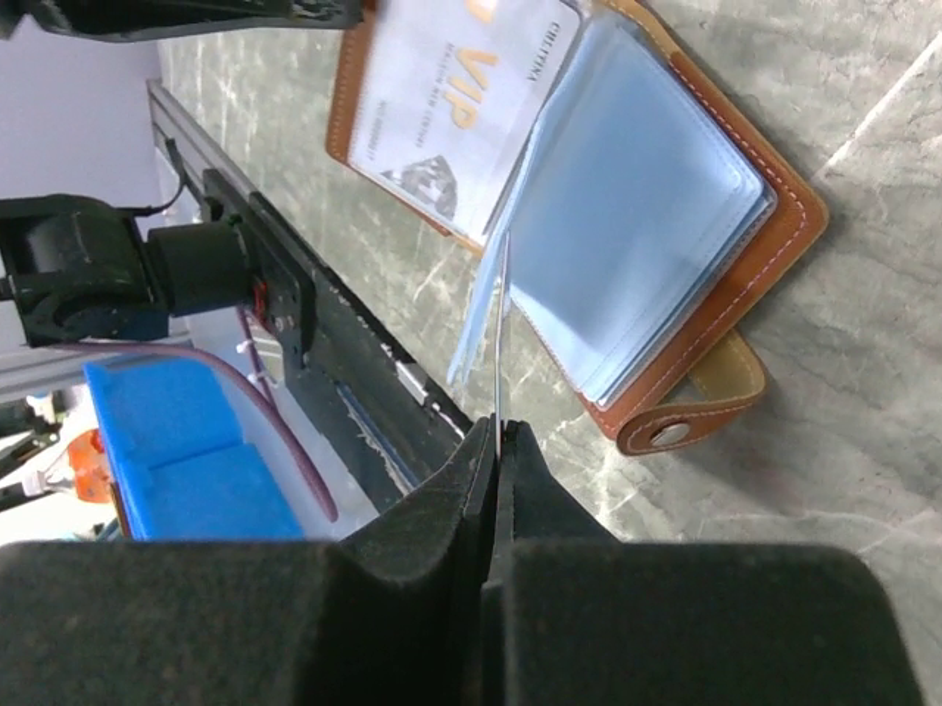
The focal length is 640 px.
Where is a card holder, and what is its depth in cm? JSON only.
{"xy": [726, 216], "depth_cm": 14.9}
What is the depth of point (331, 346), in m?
0.40
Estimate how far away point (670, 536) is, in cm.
20.6
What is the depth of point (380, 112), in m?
0.21
